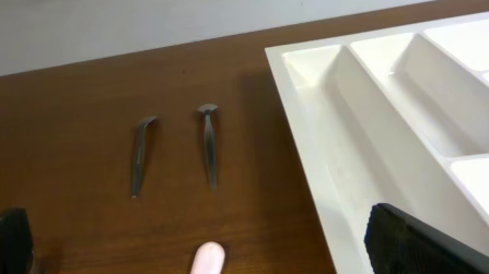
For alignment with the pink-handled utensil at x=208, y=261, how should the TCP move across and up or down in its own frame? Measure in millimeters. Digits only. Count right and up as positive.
[5, -146]
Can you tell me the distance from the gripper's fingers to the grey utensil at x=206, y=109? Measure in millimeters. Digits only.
336
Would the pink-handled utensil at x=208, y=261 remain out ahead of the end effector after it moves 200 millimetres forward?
no
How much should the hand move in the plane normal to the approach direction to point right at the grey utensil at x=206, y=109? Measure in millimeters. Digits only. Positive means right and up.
[5, -129]
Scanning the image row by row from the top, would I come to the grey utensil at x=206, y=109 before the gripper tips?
yes
